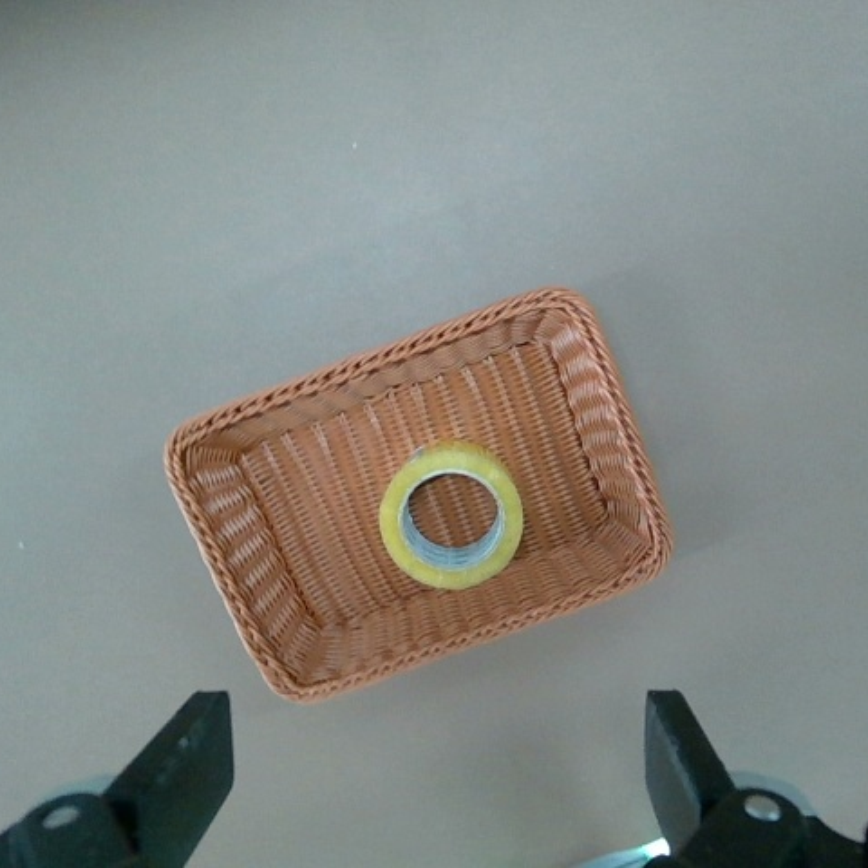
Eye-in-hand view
(1) Suppose a fan blew on the brown basket located at (281, 474) from the side that faces the centre of the picture. Which way would it get pushed, right or left?
Solution: Left.
(2) Which one is the better candidate to cover up the other by being placed over it, the brown basket located at (281, 474) or the tape located at (449, 568)?
Solution: The brown basket.
(3) Is the statement that the brown basket located at (281, 474) outsizes the tape located at (449, 568) in real life untrue?
Solution: No.
